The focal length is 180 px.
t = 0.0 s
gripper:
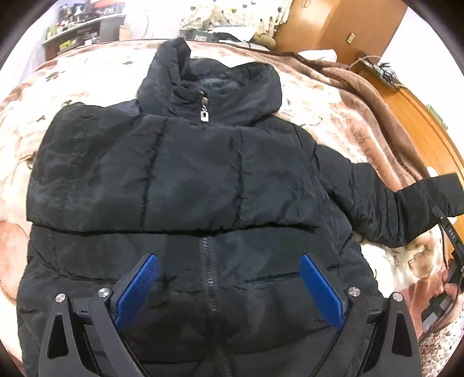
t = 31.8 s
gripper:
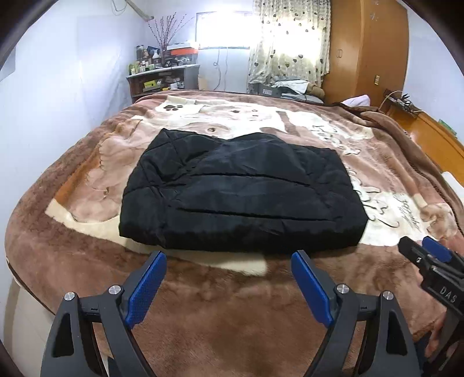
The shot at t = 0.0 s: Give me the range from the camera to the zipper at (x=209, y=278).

I'd say 15.6 centimeters.

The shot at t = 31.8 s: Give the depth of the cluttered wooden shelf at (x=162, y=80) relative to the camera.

I'd estimate 155.4 centimeters.

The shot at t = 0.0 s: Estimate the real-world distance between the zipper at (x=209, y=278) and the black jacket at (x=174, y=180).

About 10.0 centimeters apart.

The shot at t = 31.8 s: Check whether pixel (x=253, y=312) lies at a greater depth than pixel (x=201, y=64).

no

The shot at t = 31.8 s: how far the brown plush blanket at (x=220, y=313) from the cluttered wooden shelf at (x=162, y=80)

Close to 216.0 centimeters.

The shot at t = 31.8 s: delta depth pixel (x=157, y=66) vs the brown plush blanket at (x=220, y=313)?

By about 125.1 centimeters.

